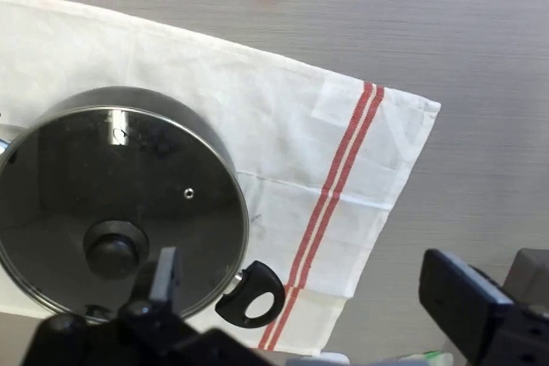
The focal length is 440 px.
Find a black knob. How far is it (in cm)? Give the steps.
Position in the image: (111, 254)
Endpoints: (90, 268), (135, 245)
Apparent size = sqrt((135 - 90)^2 + (268 - 245)^2) = 51 px
True size ≈ 4.4 cm
Distance = focal length * true size / apparent size = 440 * 4.4 / 51 = 38.0 cm
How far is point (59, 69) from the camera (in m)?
0.446
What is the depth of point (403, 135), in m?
0.494
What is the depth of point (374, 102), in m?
0.474
